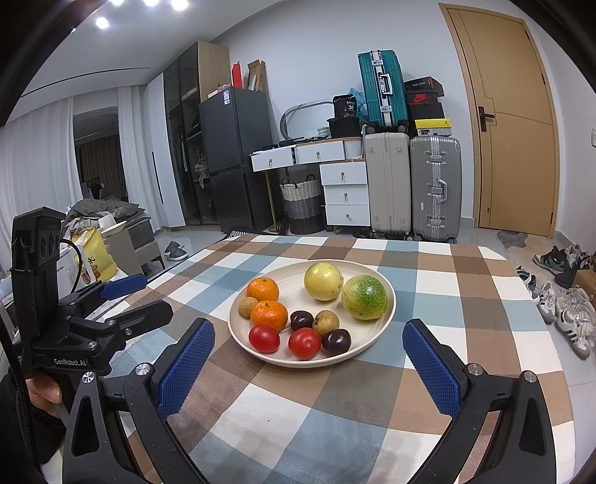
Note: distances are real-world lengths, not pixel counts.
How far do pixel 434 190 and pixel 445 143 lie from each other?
349mm

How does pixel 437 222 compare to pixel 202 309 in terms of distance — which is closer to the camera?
pixel 202 309

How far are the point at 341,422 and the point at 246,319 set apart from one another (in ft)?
0.60

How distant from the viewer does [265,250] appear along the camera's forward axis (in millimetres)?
531

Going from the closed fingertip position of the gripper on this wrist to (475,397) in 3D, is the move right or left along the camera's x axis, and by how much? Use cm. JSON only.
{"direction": "right", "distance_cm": 5.2}

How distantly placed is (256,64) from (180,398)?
10.036ft

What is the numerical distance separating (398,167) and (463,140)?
2.835 feet

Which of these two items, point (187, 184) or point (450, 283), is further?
point (187, 184)

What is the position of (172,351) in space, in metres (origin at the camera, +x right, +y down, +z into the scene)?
(-0.055, 0.038, 0.074)

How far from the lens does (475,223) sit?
5.799 ft

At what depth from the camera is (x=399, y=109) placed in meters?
1.49

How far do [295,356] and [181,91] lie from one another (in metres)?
3.51

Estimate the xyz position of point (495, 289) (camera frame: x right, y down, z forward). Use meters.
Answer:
(0.284, 0.050, 0.260)

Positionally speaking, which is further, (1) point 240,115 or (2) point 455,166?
(1) point 240,115

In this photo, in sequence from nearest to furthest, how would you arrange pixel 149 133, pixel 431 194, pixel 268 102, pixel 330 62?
pixel 431 194 → pixel 330 62 → pixel 268 102 → pixel 149 133

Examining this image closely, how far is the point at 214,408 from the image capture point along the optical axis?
0.563 ft

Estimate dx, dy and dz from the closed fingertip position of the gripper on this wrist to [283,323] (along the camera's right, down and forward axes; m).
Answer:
(-0.031, 0.042, 0.133)

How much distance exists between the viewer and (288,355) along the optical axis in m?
0.23

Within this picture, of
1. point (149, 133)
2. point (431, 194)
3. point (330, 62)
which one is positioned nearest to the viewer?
point (431, 194)

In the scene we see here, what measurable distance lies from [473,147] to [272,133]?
6.902 ft

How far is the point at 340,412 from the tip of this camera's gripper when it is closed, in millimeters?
107

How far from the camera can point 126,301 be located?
1.208ft

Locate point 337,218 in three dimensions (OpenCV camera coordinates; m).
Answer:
(0.242, -0.326, 1.897)

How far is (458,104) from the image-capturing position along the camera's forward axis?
1.38m

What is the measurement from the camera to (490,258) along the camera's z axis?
34.0cm

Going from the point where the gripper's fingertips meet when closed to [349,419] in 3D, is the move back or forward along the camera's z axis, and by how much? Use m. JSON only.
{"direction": "forward", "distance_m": 0.026}

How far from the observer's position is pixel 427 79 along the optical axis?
4.215 ft
